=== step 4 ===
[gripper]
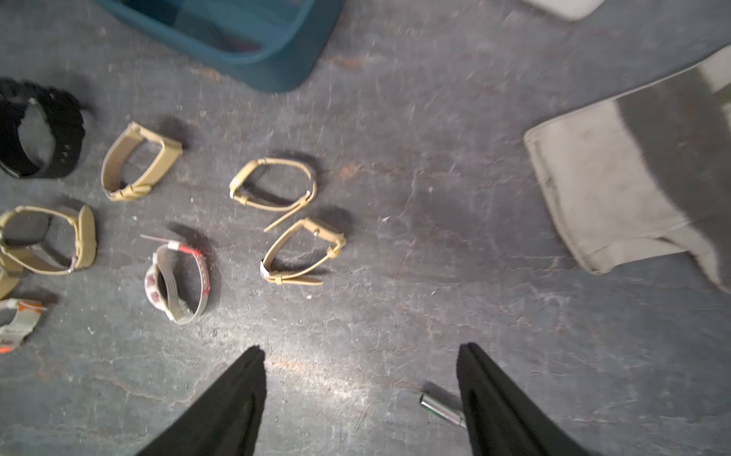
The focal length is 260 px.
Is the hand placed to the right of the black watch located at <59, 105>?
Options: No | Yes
Yes
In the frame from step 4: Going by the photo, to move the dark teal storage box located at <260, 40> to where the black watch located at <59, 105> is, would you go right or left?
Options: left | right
left
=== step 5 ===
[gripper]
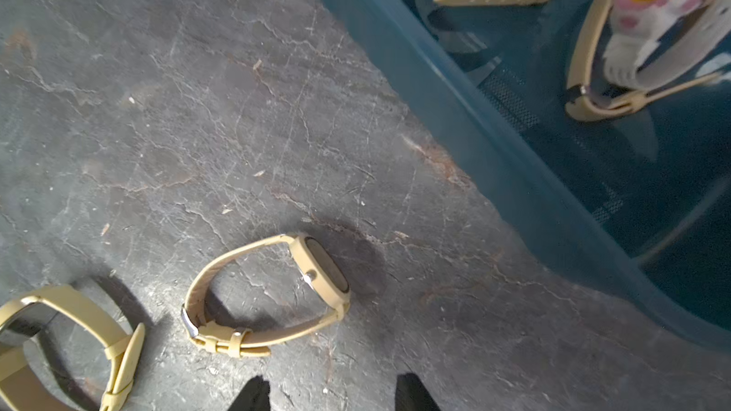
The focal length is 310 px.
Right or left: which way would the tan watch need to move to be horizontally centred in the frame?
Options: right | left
right
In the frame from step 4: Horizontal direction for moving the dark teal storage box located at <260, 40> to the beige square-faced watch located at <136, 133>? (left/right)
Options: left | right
left
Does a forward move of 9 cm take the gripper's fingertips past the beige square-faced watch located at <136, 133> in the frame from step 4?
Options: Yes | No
No
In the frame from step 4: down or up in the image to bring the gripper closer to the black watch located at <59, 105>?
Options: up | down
up
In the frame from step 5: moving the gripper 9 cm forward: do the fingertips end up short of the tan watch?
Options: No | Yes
No
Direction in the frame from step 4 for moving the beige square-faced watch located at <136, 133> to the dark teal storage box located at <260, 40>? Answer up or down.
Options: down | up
up
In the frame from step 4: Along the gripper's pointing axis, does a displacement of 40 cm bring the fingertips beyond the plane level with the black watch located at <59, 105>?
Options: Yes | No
Yes
